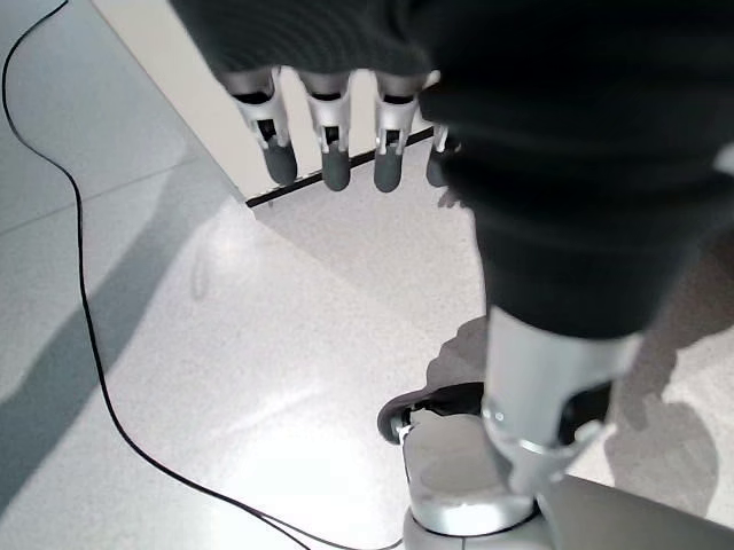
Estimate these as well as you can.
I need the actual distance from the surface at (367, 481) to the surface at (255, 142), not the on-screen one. 46.5 cm
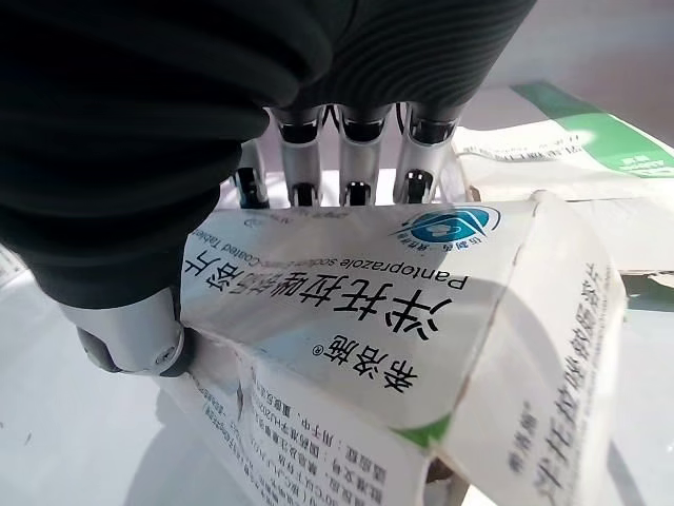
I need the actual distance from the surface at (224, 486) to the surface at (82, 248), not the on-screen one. 8.3 cm
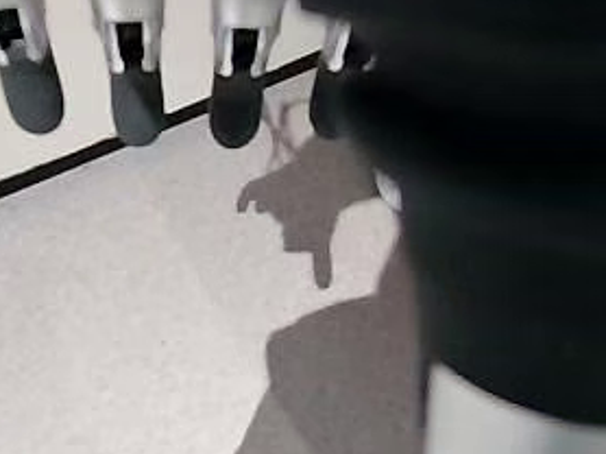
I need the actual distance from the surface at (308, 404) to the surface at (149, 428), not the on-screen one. 14.2 cm
